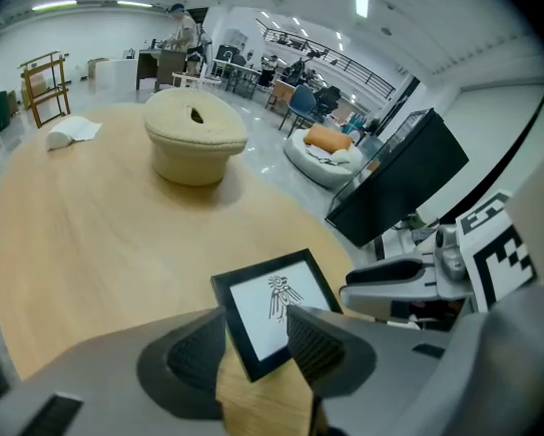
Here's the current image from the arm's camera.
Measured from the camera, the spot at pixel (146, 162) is 20.6 cm away.
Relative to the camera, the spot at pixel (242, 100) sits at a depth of 305.4 cm.
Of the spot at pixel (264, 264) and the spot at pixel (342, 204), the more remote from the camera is the spot at pixel (342, 204).
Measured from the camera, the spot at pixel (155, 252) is 13.5 cm away.
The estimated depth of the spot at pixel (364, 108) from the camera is 434.1 cm.
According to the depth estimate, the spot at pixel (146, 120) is 13.8 cm from the camera.
